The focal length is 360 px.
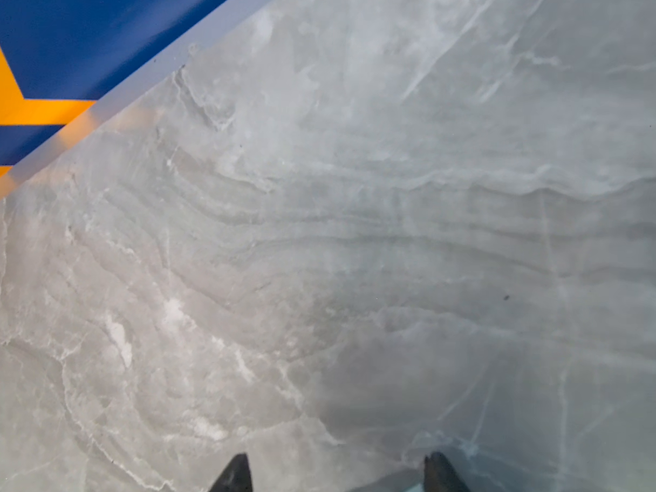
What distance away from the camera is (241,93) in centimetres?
14.9

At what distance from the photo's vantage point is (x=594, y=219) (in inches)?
3.64

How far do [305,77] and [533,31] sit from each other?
0.075 metres

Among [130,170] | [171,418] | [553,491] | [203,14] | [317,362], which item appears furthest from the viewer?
[203,14]

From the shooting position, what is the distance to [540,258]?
0.096 metres

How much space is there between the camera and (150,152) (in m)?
0.165

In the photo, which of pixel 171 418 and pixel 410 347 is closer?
pixel 410 347

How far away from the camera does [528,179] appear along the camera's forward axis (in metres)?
0.100

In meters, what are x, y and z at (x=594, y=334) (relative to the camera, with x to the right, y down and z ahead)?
(0.067, 0.021, 0.088)

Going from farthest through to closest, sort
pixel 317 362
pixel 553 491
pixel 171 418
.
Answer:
pixel 171 418 > pixel 317 362 > pixel 553 491

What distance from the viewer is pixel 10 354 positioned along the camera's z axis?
18.5 centimetres

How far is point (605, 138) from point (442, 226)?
0.046 metres

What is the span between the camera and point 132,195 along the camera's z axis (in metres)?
0.166

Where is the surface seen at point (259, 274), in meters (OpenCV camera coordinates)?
(-0.024, 0.010, 0.132)

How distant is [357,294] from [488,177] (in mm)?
51

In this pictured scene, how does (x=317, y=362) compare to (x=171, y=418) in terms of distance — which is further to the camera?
(x=171, y=418)

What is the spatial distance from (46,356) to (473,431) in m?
0.189

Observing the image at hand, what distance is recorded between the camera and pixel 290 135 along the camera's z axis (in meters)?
0.136

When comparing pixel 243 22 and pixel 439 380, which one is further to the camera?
pixel 243 22

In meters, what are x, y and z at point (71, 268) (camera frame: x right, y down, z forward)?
(-0.121, 0.010, 0.176)

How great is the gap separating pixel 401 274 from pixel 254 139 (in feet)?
0.248

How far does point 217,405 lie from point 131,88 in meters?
0.165

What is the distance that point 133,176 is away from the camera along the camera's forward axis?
0.168 m
